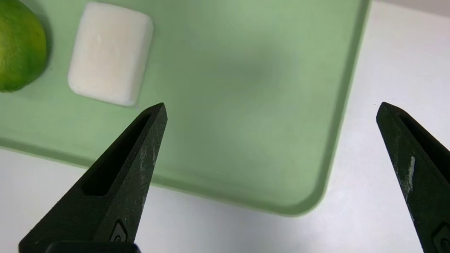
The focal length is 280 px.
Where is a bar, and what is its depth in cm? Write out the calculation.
Location: (109, 53)
Edges: (98, 99), (121, 7)
Size in pixels = √((121 − 98)² + (99 − 7)²) = 95 px
Physical size ≈ 8.6 cm
Distance = focal length × physical size / size in pixels = 280 × 8.6 / 95 = 25.3 cm
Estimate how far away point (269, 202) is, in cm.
27.5
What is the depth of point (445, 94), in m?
0.270
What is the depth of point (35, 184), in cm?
28.1
